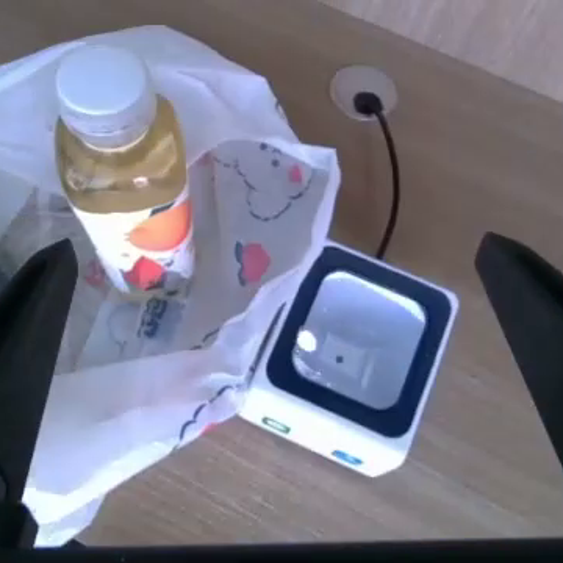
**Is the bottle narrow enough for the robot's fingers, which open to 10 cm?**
Yes.

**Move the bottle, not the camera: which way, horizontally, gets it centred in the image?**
Right.

